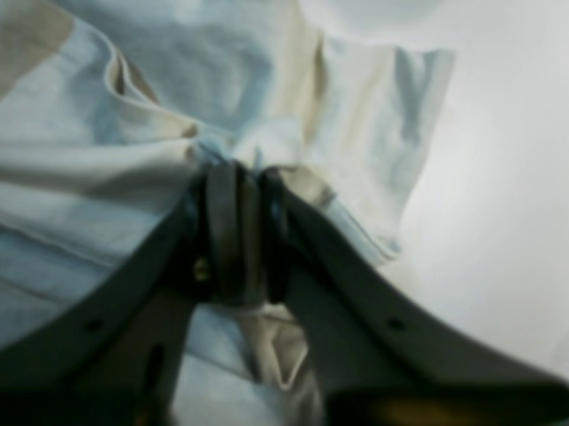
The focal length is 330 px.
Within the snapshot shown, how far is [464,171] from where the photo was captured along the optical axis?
189 millimetres

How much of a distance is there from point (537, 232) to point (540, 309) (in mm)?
48

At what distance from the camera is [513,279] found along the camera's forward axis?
206mm

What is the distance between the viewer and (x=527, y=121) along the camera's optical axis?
0.193 meters

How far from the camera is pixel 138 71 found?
0.423ft

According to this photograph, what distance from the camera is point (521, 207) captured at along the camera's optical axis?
0.200 m

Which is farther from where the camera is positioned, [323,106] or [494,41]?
[494,41]

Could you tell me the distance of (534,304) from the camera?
21.1cm

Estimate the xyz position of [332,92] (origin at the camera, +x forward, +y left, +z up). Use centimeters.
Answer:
(14.1, -2.0, 5.1)

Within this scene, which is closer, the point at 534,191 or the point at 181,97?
the point at 181,97

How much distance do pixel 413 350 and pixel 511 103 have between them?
0.188 meters

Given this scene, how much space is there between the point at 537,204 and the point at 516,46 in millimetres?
88

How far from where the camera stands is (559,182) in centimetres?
20.4

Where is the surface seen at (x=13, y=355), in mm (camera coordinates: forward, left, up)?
(45, 41, -22)

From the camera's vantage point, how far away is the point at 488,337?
8.16 inches

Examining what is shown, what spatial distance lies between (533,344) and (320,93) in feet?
0.669

